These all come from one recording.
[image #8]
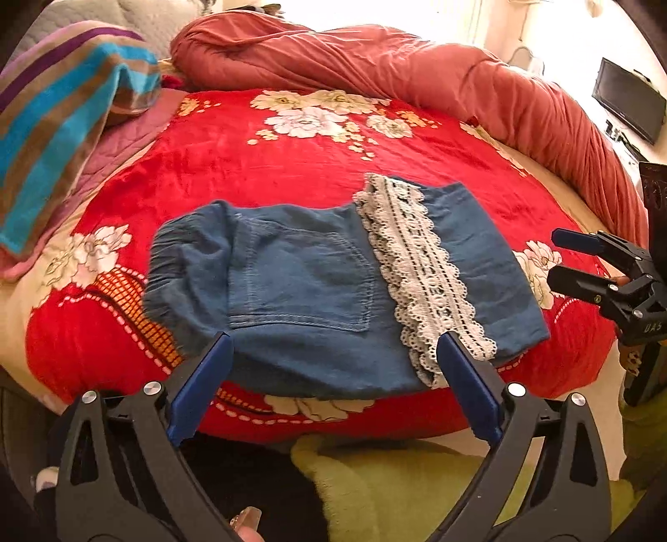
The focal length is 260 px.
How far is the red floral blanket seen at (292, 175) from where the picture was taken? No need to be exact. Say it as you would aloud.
thirty-two centimetres
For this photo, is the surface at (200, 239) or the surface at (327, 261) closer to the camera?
the surface at (200, 239)
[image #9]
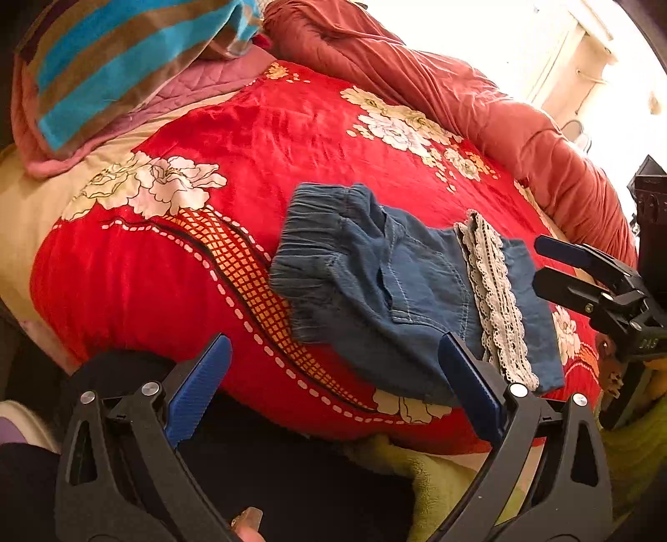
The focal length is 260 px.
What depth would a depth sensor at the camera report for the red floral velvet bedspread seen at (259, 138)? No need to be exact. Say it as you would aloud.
twenty-eight centimetres
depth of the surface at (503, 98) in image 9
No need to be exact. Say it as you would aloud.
fifty-nine centimetres
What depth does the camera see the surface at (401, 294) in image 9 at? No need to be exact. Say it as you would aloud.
sixteen centimetres
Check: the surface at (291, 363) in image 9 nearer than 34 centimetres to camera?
yes
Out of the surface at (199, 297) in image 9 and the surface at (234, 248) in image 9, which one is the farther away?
the surface at (234, 248) in image 9
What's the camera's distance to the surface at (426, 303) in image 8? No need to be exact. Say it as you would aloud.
nineteen centimetres
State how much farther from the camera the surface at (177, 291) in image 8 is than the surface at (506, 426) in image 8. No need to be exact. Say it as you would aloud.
nine centimetres
